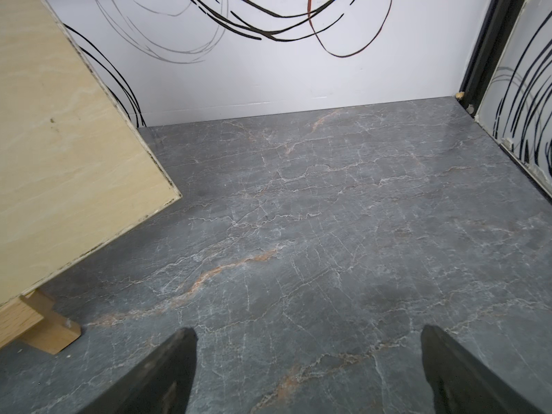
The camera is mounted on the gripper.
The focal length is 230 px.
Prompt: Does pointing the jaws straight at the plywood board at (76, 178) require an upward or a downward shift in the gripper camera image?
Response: up

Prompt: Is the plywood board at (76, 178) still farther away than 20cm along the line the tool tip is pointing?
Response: no

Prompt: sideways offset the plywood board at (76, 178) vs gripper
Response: left: 17.4cm

